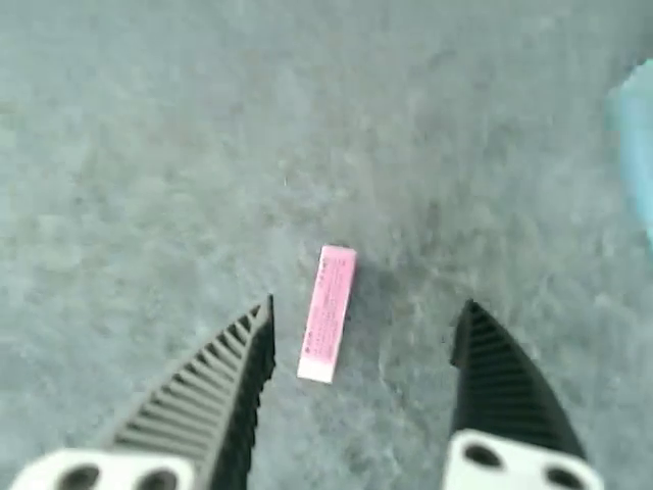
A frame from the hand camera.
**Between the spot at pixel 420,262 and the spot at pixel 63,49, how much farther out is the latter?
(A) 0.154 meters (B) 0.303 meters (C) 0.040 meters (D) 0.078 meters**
C

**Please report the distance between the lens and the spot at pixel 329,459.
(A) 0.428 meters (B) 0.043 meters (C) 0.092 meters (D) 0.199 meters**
D

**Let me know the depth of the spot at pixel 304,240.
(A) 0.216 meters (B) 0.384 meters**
A

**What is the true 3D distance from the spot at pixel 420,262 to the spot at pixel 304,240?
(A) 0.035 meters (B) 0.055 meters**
B

